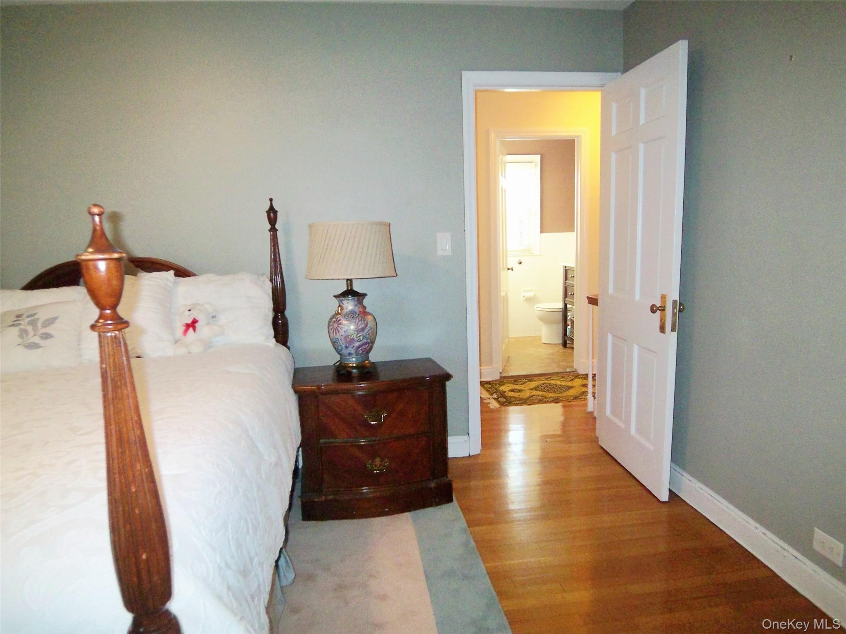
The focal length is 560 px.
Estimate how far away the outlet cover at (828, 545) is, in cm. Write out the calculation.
Edge pixels: (814, 527), (842, 567)
Actual size ≈ 15.4 cm
Size in pixels = sqrt((842 - 814)^2 + (567 - 527)^2) = 49 px
Distance from the camera = focal length * actual size / size in pixels = 560 * 15.4 / 49 = 176.0 cm
